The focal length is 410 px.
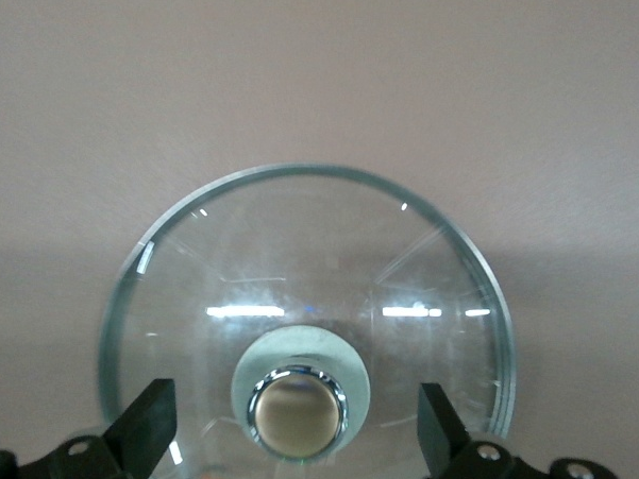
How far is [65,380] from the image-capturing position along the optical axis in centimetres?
24.1

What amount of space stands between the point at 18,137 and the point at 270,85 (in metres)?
0.151

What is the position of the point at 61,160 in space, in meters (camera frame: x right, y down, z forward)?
(-0.152, -0.046, 0.243)

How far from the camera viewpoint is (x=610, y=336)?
9.38 inches

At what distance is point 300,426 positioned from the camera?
17.4 centimetres

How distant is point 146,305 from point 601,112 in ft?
0.950

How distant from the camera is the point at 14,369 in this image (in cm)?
24.2

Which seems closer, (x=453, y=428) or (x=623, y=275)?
(x=453, y=428)

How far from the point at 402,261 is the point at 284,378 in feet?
0.333

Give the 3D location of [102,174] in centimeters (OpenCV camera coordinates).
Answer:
(-12.7, -3.8, 24.2)

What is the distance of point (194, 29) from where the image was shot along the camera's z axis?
242 mm

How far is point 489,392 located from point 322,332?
0.376ft

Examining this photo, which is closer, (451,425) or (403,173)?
(451,425)

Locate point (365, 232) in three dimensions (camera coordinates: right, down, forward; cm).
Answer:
(2.7, -0.4, 24.0)

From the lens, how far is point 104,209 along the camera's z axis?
0.242 metres

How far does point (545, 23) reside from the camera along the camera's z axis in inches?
9.44

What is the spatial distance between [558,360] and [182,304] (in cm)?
22.4

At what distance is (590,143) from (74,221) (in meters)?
0.306

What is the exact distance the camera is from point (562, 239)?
23.9 cm

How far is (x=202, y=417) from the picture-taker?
0.788 ft
